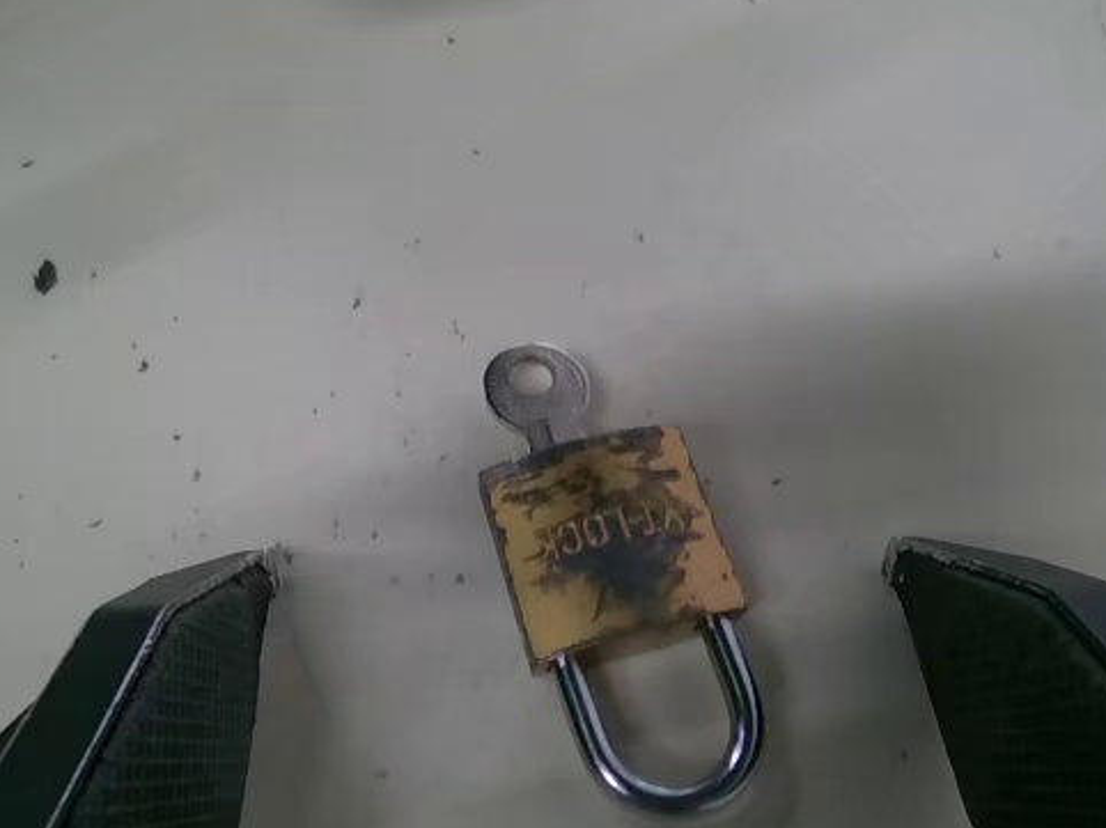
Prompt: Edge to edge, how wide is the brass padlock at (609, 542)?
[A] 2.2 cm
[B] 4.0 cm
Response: A

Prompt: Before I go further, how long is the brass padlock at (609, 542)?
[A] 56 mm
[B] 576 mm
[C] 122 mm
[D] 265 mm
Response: A

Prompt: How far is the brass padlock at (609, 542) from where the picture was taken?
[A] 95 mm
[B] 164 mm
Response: A

